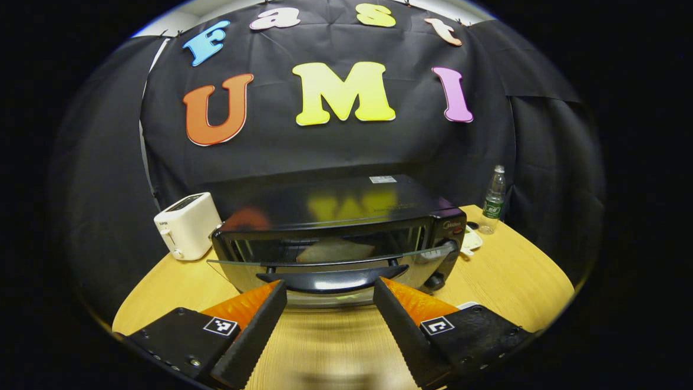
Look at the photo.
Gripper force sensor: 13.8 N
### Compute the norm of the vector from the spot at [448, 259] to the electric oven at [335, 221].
16.2cm.

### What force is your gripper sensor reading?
13.8 N

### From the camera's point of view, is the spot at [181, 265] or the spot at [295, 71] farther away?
The spot at [295, 71].

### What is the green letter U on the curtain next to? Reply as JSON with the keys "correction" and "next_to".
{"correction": "The letter U is orange, not green.", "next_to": "a yellow letter M"}

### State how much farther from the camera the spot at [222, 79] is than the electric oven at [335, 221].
24.9cm.

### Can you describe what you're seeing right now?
I see my two gripper fingers in front of a black oven on a wooden table, with a white toaster-like appliance and a bottle beside it and colourful letters on a black curtain behind.

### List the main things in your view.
Oven, white appliance, bottle, table, letters, black curtain, gripper fingers

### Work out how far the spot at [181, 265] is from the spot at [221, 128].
50.5cm.

